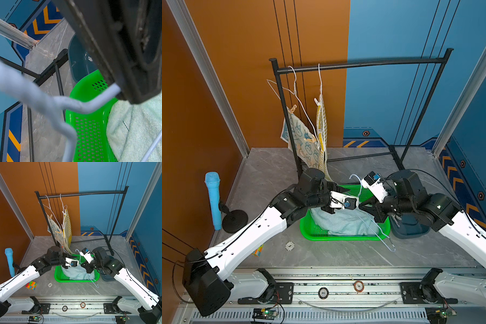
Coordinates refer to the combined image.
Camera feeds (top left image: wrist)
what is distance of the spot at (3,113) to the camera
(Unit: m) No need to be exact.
Maybe 0.61 m.
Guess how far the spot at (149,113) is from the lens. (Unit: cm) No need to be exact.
That's 28 cm.
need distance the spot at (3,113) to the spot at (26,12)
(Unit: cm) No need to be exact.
It comes to 42 cm.
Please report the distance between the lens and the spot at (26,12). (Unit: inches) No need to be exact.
Approximately 28 in.
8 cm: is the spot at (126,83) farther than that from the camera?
no
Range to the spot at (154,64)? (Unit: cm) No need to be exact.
6 cm or so.
